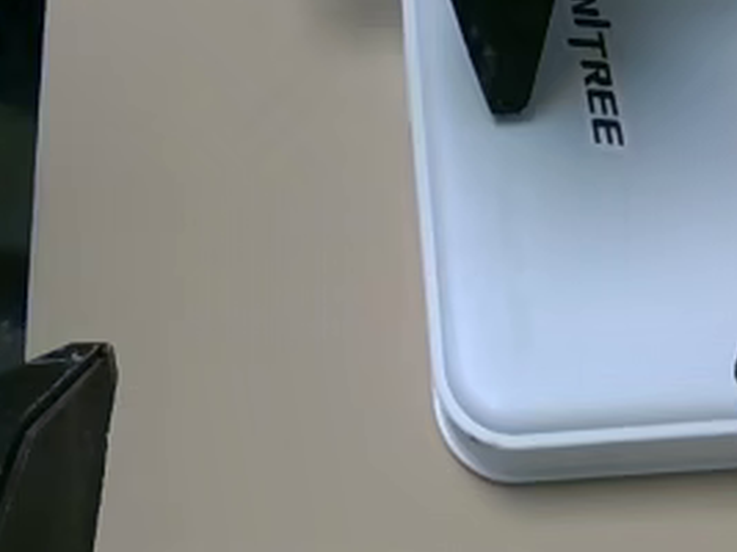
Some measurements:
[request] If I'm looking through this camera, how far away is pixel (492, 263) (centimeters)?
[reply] Roughly 24.6 centimeters from the viewpoint.
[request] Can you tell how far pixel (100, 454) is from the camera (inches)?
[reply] I'd estimate 4.5 inches.
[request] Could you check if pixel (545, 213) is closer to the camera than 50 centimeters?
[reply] Yes.
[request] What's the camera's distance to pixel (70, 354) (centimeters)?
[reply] Around 11.4 centimeters.
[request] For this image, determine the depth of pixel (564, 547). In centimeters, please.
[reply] Somewhere near 22.2 centimeters.
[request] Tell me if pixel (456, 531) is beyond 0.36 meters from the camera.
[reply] No.
